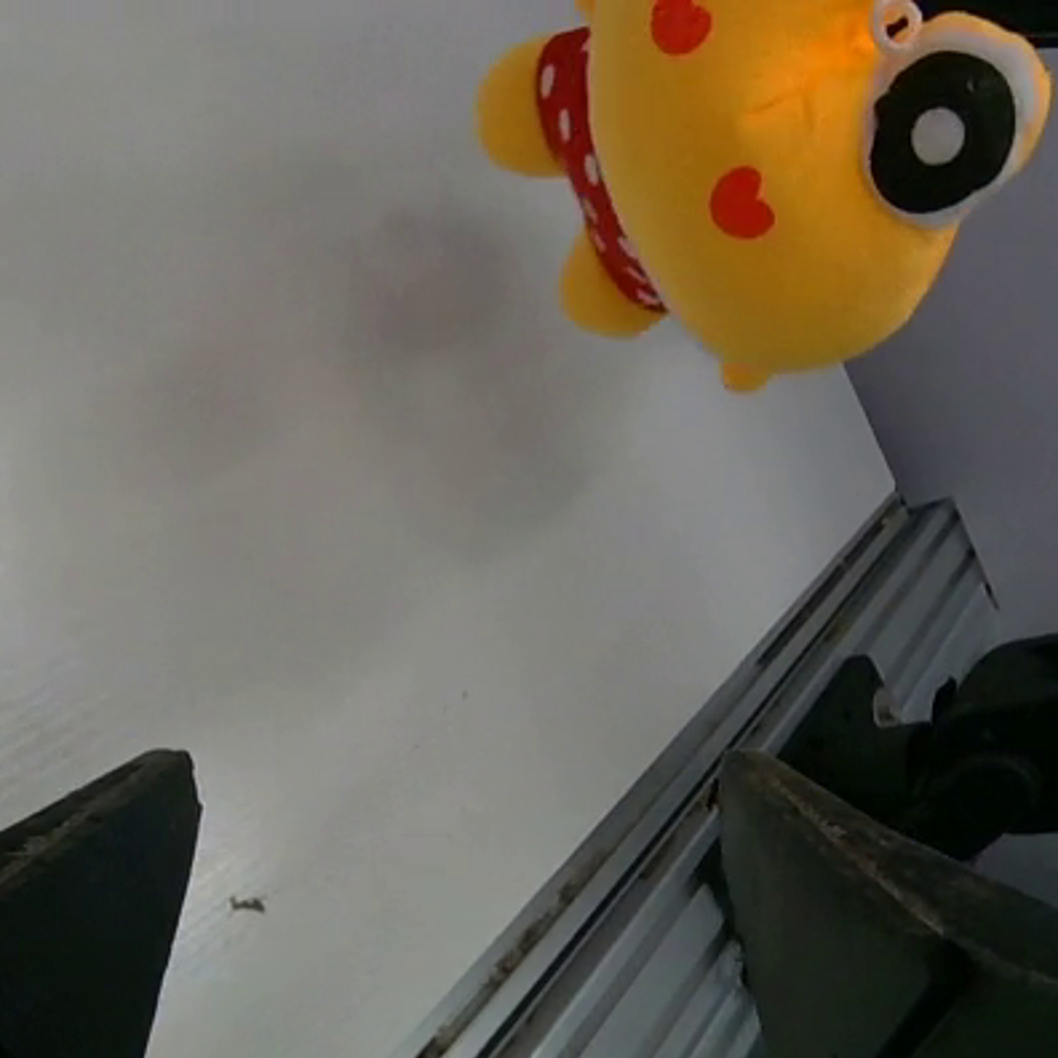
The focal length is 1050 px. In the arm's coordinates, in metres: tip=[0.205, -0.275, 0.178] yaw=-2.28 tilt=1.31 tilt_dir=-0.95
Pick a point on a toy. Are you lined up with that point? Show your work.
Toy: pixel (776, 161)
Spot straight below the gripper: (37, 879)
Gap right in the picture ≈ 0.067 m
Gap up in the picture ≈ 0.134 m
Picture right, in the arm's axes = (cos(yaw), sin(yaw)) = (cos(-2.28), sin(-2.28)) = (-0.651, -0.759)
Picture up, in the arm's axes = (-sin(yaw), cos(yaw)) = (0.759, -0.651)
Move = gap right × picture right + gap up × picture up = 0.067 × (-0.651, -0.759) + 0.134 × (0.759, -0.651) = (0.058, -0.138) m
Goal = tip + move = (0.205, -0.275) + (0.058, -0.138) = (0.263, -0.413) m
Length of the move = √(0.058² + (-0.138)²) = 0.150 m
Lined up (within 0.02 m)? 0.150 ≥ 0.02, so no
